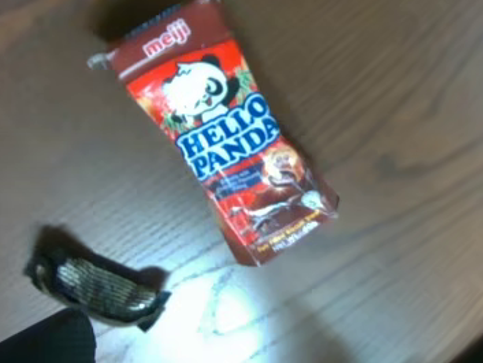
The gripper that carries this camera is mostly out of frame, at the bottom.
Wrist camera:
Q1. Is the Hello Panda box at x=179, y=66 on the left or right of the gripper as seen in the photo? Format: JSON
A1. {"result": "left"}

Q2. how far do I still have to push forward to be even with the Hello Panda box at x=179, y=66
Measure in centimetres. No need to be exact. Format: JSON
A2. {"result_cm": 15}

